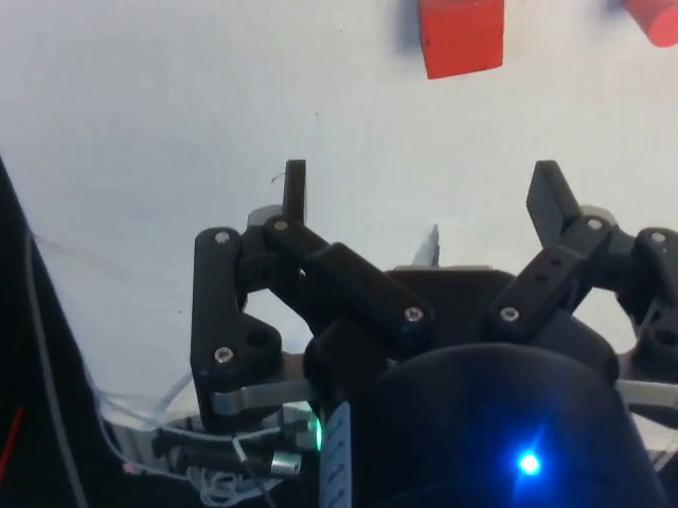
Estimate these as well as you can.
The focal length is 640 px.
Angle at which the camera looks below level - 44°
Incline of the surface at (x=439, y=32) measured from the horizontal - 3°
